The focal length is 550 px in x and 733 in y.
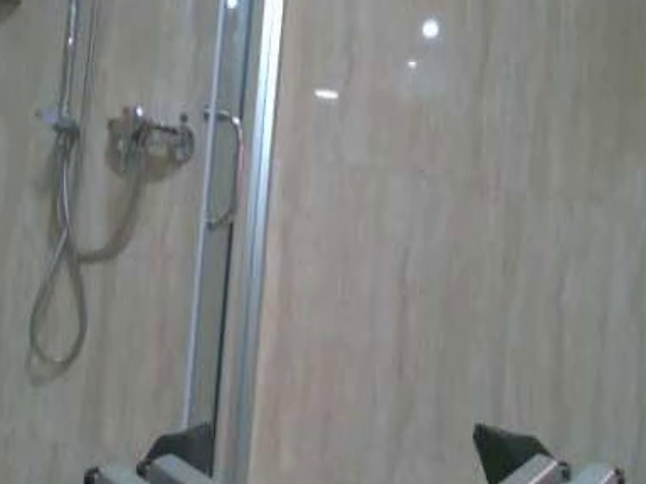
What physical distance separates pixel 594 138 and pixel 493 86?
266 millimetres

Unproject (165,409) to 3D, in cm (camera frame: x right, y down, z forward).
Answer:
(-37.1, 29.6, 128.0)

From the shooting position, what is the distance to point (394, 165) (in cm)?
135.7

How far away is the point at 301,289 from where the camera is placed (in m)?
1.329

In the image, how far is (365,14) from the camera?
4.510ft

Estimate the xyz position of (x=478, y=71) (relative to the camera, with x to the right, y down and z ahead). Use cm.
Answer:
(38.6, -31.8, 137.4)

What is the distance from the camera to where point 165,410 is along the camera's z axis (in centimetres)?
127.9

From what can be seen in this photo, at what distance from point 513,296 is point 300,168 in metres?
0.572

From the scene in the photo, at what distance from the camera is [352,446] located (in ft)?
4.271

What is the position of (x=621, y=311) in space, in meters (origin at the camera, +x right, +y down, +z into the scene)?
(0.724, 0.127, 1.332)

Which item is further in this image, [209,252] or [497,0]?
[497,0]

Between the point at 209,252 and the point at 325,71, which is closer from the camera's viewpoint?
the point at 209,252

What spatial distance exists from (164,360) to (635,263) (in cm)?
115.0

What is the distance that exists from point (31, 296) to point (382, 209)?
33.61 inches

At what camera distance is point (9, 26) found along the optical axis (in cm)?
133.8

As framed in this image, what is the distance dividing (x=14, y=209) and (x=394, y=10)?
99.2cm

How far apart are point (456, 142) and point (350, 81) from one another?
285 mm

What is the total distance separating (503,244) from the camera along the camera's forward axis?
1.350 metres

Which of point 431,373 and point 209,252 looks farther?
point 431,373

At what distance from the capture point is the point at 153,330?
1294 mm

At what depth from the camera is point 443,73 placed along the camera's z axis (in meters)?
1.372
